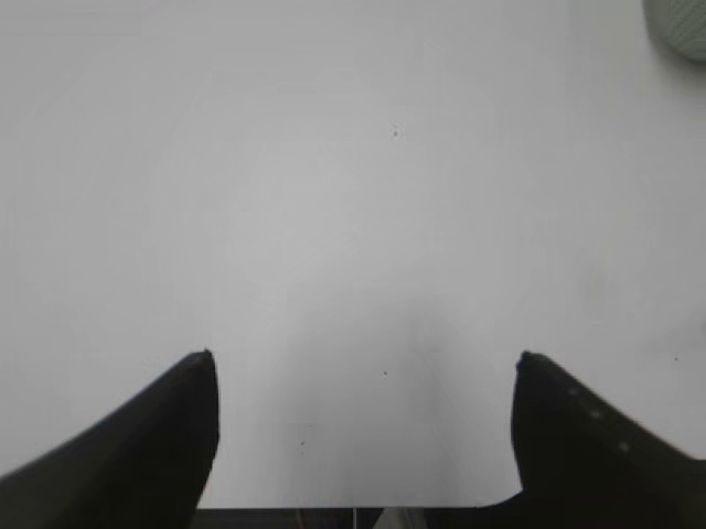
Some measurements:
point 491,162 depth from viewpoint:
33.2 cm
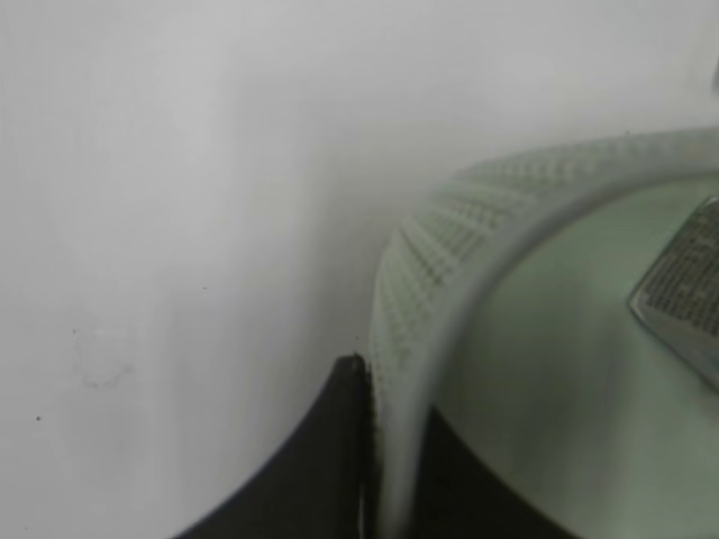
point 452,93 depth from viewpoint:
17.9 cm
